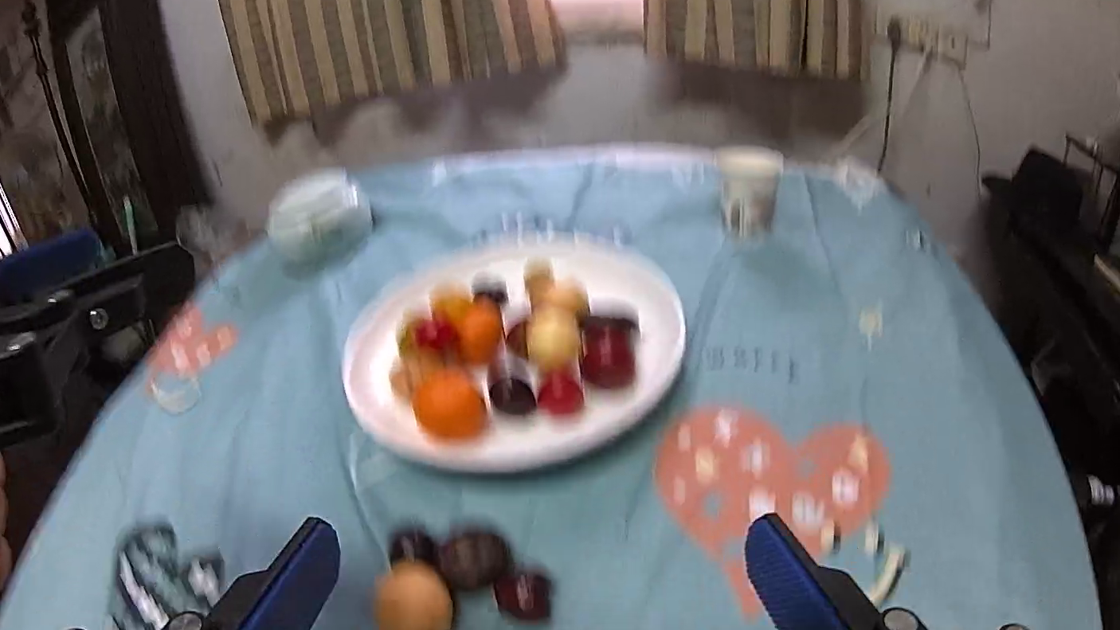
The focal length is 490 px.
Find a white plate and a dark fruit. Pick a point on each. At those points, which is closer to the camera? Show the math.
White plate: pixel (615, 279), depth: about 40.2 cm
Dark fruit: pixel (412, 545), depth: about 25.1 cm
Compare the depths: 25.1 < 40.2
Closer to the camera: dark fruit
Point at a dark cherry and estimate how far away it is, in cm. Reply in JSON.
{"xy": [522, 596], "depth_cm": 22.8}
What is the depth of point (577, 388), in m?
0.306
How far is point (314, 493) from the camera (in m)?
0.306
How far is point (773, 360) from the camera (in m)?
0.336
